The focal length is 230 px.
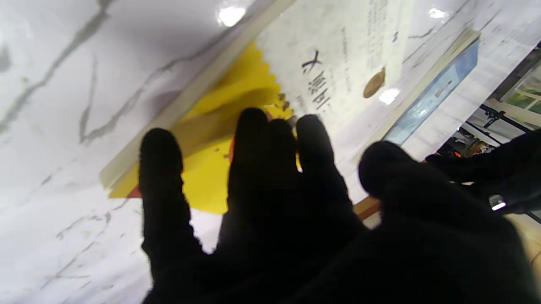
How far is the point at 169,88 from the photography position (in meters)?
0.11

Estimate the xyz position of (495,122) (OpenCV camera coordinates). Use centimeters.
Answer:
(80.6, -10.5, 79.7)

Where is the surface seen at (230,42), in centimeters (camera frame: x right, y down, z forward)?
(-1.7, -5.3, 11.1)

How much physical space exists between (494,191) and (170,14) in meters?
0.34

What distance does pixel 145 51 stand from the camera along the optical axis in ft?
0.30

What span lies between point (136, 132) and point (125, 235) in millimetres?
87

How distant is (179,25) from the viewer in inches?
3.69

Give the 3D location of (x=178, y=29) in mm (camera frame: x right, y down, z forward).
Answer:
(-36, -50, 94)

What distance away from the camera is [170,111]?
11.6 cm

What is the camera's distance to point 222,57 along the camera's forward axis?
0.373 ft

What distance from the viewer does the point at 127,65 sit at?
9.1 cm

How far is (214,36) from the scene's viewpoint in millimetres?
105

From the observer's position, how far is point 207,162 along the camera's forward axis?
157 millimetres

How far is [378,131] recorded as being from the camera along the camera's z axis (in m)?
0.33
